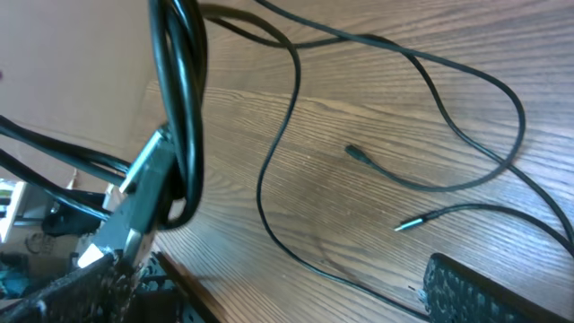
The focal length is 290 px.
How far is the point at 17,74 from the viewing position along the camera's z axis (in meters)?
0.70

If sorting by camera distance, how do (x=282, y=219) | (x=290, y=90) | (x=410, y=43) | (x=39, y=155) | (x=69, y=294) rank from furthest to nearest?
(x=39, y=155) → (x=290, y=90) → (x=282, y=219) → (x=410, y=43) → (x=69, y=294)

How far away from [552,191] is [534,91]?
9.0cm

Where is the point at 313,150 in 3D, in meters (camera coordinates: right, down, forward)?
(0.040, -0.013, 0.404)

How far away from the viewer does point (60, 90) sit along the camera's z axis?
76.4 centimetres

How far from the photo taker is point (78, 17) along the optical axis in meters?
0.76

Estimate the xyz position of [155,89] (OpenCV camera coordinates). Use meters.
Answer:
(-0.376, -0.206, 0.845)

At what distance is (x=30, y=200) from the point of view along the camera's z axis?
9.515ft

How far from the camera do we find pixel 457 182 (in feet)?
0.91

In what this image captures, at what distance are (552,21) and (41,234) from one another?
3984 mm

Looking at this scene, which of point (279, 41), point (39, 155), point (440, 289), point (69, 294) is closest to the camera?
point (69, 294)

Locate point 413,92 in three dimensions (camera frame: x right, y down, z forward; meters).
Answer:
(0.145, -0.076, 0.328)

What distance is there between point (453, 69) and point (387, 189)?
145mm

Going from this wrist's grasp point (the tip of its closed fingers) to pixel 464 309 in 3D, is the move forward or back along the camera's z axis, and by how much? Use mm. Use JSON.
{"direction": "back", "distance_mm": 19}

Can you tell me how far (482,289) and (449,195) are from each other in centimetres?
23.9

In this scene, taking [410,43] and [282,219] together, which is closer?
[410,43]

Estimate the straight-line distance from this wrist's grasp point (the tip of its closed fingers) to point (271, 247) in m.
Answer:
0.33

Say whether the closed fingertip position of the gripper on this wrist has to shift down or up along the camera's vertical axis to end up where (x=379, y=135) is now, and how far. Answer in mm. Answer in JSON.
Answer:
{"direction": "up", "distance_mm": 63}

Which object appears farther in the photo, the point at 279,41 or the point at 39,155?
the point at 39,155

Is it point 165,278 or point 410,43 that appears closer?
point 410,43

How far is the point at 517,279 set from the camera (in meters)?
0.23

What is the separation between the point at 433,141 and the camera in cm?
30.1

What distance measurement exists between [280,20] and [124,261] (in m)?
0.53

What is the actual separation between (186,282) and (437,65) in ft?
1.69

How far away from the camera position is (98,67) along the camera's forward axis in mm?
811

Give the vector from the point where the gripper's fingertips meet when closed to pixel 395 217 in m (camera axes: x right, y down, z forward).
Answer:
(0.118, 0.027, 0.215)

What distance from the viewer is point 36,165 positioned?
0.76m
